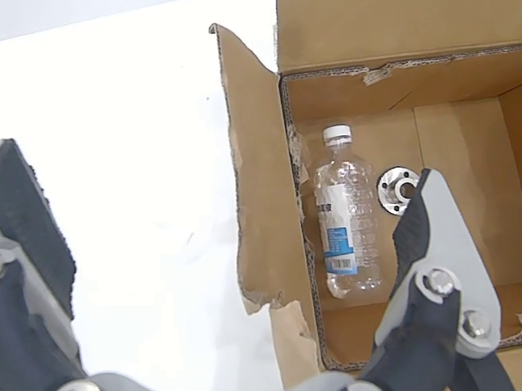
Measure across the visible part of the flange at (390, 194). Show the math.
Physical span ≈ 5.6 cm
Endpoints: (384, 210), (403, 167)
Span in the image = √((403 − 384)² + (210 − 167)²) = 47 px
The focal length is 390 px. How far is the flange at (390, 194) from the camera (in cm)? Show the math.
Distance from the camera = focal length × physical span / span in the image = 390 × 5.6 / 47 = 46.5 cm
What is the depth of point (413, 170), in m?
0.461
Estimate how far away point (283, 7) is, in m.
0.283
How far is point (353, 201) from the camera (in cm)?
42.0
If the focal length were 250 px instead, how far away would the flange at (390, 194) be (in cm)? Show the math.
Distance from the camera = focal length × physical span / span in the image = 250 × 5.6 / 47 = 29.8 cm
